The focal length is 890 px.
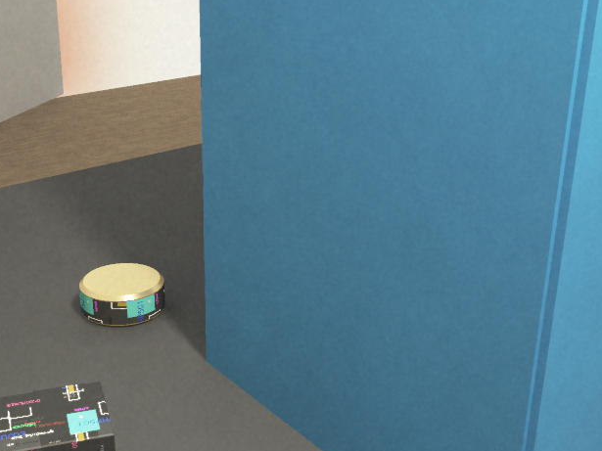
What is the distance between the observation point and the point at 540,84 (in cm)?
45.9

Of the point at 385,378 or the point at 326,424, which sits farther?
the point at 326,424

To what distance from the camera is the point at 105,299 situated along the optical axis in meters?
0.862

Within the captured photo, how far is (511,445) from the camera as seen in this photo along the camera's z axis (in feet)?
1.748

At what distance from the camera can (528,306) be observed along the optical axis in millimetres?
499

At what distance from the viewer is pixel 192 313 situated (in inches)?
35.71

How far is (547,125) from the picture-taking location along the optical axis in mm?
462

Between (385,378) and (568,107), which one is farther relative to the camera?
(385,378)

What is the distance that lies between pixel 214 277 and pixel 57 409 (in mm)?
263

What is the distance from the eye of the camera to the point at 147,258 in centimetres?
103.1

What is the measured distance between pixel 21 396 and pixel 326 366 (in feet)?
0.753

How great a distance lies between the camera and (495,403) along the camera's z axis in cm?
53.5

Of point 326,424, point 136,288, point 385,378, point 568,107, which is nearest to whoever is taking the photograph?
point 568,107

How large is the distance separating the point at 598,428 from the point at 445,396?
10.0cm

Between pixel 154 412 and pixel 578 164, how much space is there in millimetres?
431

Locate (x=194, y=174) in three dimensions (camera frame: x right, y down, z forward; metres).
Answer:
(-0.159, -0.076, 1.317)

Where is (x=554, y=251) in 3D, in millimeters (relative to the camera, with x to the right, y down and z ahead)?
(137, 14, 480)

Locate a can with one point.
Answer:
(121, 294)
